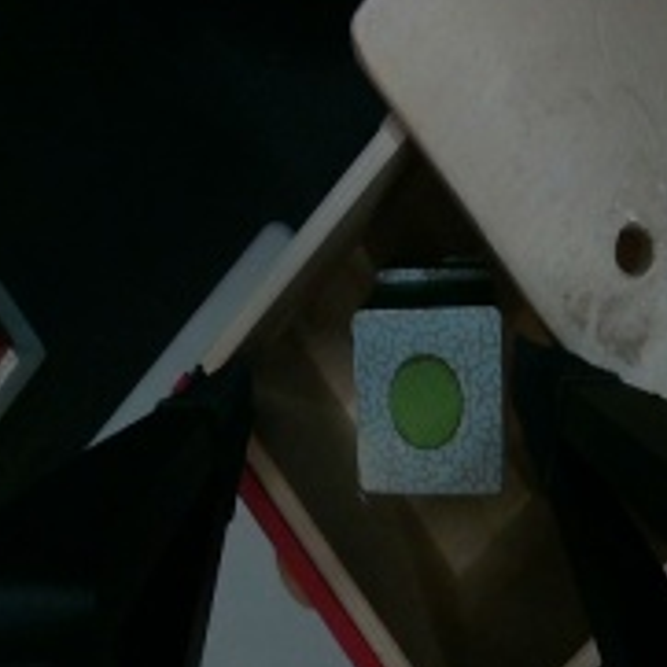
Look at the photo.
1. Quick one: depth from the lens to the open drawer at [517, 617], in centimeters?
About 17.9 centimeters.
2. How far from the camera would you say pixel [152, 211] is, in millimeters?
About 252 millimeters.
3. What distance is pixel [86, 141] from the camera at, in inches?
About 10.0 inches.
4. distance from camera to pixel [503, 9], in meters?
About 0.125 meters.
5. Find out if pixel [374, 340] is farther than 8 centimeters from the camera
Yes.
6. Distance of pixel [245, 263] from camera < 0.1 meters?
No.
